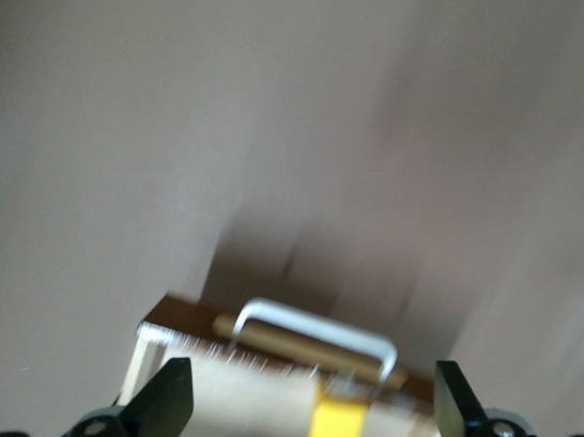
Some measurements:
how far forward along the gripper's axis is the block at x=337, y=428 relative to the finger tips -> Approximately 9.6 in.
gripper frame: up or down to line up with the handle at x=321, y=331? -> Down.
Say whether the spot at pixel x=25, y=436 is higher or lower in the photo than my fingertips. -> Lower.
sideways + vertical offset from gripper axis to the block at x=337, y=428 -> Right 0.2 in / down 7.3 in.
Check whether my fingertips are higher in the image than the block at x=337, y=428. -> Yes.
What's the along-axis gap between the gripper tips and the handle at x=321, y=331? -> Approximately 10.2 in.
